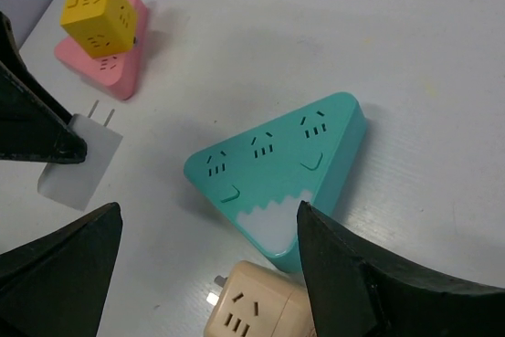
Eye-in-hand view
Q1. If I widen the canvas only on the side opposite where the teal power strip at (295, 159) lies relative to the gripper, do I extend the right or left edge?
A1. left

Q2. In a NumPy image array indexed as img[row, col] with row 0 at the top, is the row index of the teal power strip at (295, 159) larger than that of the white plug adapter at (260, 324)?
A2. no

